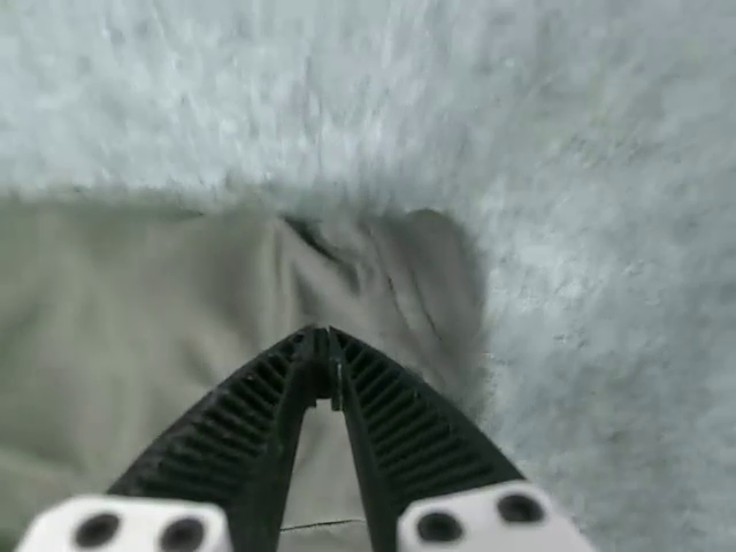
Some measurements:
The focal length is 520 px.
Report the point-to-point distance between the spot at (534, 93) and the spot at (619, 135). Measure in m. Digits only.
0.027
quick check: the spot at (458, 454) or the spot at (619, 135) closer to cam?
spot at (458, 454)
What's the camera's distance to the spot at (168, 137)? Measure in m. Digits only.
0.151
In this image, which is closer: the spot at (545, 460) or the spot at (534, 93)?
spot at (534, 93)
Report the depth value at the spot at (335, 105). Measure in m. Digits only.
0.145
